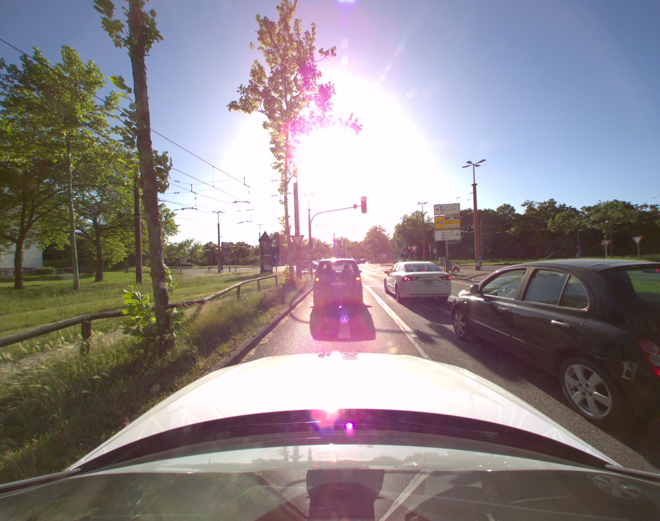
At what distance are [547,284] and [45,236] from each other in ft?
139

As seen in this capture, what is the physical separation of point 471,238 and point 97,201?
7122 cm

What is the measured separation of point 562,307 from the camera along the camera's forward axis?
2.71 m

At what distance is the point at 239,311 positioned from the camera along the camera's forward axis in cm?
662

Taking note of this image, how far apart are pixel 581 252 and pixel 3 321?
76716mm

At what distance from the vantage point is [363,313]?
23.6 feet

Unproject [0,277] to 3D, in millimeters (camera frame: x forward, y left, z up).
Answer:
(27908, 37802, -2089)

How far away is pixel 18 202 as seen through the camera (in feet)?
74.9

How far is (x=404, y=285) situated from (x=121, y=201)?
83.0 ft

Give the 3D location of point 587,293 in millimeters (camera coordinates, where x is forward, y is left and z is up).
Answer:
(2479, -2534, -345)

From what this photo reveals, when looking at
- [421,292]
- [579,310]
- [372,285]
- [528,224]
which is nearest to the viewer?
[579,310]

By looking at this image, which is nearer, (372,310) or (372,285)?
(372,310)

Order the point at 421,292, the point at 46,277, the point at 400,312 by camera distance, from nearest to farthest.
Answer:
1. the point at 400,312
2. the point at 421,292
3. the point at 46,277

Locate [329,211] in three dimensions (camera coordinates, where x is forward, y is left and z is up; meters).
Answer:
(17.88, 0.40, 3.40)

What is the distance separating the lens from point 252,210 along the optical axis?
22065 mm

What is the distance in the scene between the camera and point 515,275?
3493mm

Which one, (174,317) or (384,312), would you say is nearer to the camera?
(174,317)

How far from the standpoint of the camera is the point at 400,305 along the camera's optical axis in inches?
323

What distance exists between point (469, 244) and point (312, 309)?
66.7 meters

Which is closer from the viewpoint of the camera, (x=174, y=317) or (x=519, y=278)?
(x=519, y=278)

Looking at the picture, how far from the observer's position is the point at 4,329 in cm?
575

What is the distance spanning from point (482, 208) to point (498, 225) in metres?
7.86

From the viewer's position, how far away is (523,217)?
64.2m
